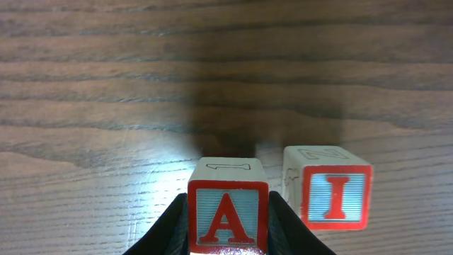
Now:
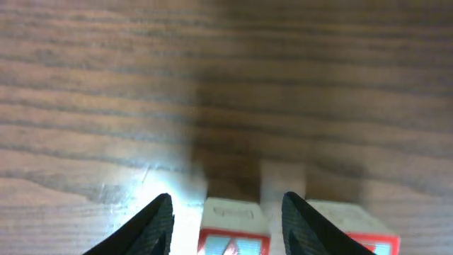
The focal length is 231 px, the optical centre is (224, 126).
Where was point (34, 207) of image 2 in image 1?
[27, 178]
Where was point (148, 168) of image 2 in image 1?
[128, 130]
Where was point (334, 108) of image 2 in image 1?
[307, 49]
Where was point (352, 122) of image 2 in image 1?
[327, 61]
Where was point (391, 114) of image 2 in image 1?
[368, 49]
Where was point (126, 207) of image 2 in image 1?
[113, 168]
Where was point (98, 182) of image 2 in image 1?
[83, 147]
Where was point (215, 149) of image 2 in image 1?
[191, 104]
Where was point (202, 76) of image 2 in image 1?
[169, 30]
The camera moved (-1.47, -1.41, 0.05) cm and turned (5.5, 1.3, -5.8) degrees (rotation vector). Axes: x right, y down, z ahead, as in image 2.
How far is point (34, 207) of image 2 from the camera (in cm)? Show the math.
In image 1: (27, 178)
Lens distortion: small
Corrected for the turn = (27, 178) rotated by (-5.5, -1.3, 5.8) degrees = (7, 182)
Parallax in x = 7 - 34 = -27 px
Pixels from centre = 7 - 224 = -217 px
Depth = (focal length * move right - pixels from centre * move ahead) / parallax = (231 * (-1.47) - (-217) * 0.05) / (-27) = (-339.57 - (-10.85)) / (-27) = -328.72 / (-27) = 12.2 cm
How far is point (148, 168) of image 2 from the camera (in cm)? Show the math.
In image 1: (128, 130)
Lens distortion: small
Corrected for the turn = (128, 130) rotated by (-5.5, -1.3, 5.8) degrees = (120, 142)
Parallax in x = 120 - 148 = -28 px
Pixels from centre = 120 - 224 = -104 px
Depth = (focal length * move right - pixels from centre * move ahead) / parallax = (231 * (-1.47) - (-104) * 0.05) / (-28) = (-339.57 - (-5.2)) / (-28) = -334.37 / (-28) = 11.9 cm
